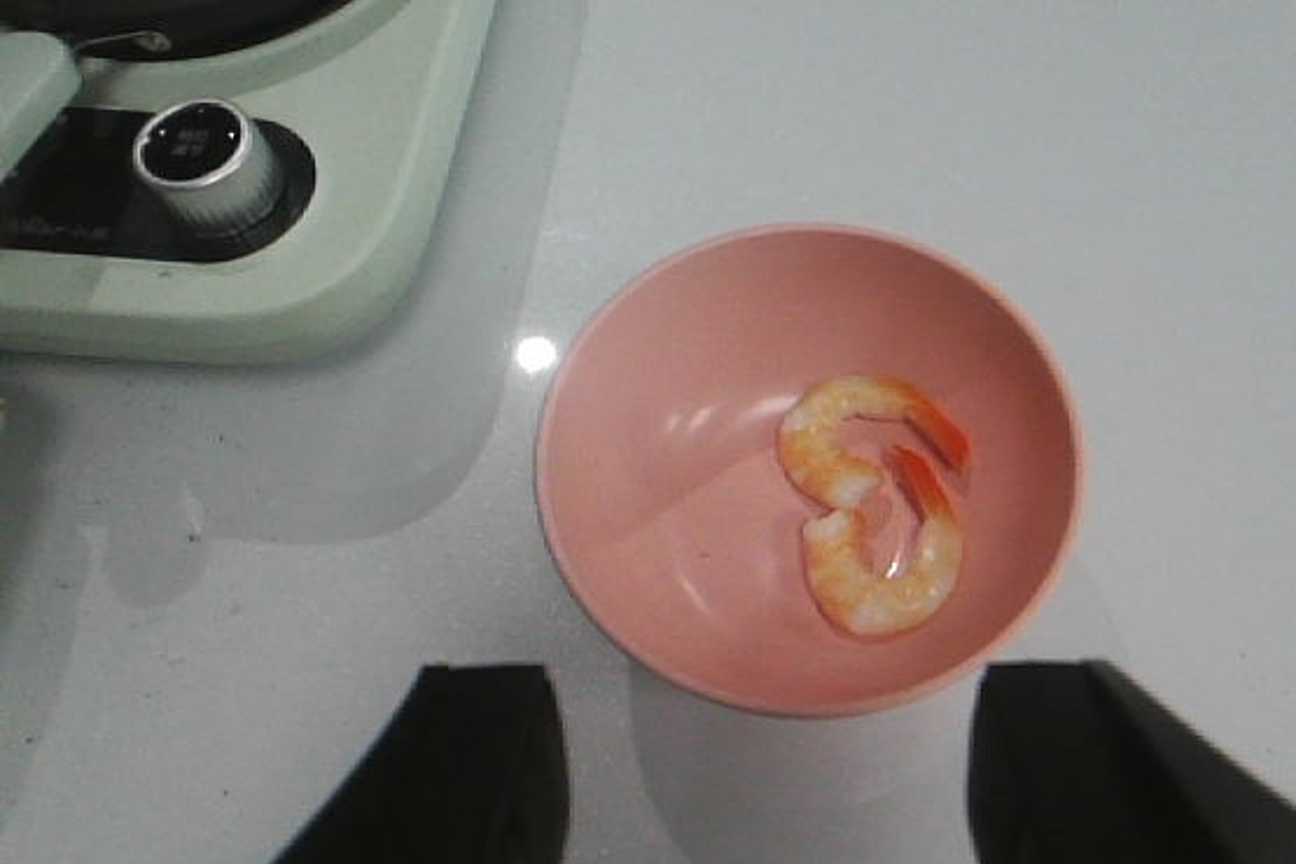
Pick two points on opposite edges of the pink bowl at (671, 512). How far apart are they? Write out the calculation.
Actual size ~ 13.3 cm
Edges: (538, 471), (1080, 471)
Apparent size = 1080 - 538 = 542 px
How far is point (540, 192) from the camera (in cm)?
39.7
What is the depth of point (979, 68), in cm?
41.6
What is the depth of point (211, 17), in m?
0.343
